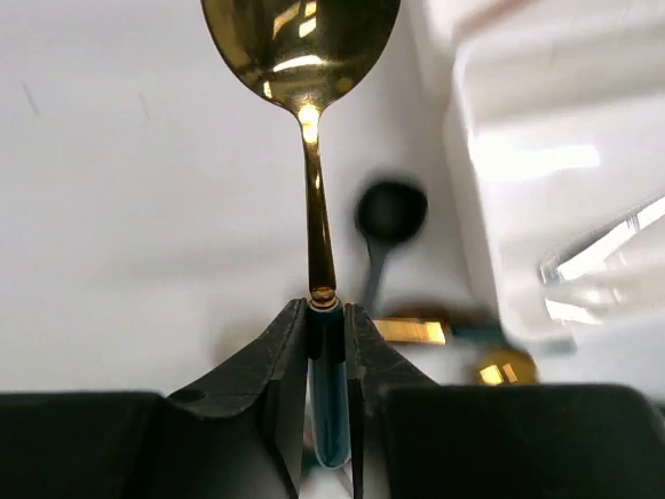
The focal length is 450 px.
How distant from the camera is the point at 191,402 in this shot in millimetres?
67

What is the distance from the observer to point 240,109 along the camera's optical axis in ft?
1.05

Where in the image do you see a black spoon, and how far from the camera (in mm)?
(388, 211), 300 mm

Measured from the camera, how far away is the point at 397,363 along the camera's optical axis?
0.09 meters

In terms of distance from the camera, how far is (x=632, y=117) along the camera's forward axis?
0.29 meters

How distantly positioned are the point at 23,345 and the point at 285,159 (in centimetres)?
22.6

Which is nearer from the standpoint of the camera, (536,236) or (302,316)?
(302,316)

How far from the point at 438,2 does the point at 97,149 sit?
0.26 meters

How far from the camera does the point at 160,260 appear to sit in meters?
0.31

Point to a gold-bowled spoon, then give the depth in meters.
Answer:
(301, 39), 0.110 meters

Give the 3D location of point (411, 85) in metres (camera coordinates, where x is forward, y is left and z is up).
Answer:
(0.313, -0.055, 0.114)

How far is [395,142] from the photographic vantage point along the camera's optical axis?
31.0cm

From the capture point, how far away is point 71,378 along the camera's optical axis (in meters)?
0.31

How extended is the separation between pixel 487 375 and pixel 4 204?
360mm

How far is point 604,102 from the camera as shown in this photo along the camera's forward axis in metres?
0.27

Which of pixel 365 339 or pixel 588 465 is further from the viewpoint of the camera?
pixel 365 339

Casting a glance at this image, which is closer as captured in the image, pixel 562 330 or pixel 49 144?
pixel 562 330

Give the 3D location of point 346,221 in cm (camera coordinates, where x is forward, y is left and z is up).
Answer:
(30.7, -1.0, 1.9)

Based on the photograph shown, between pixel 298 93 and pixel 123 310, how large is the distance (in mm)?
255
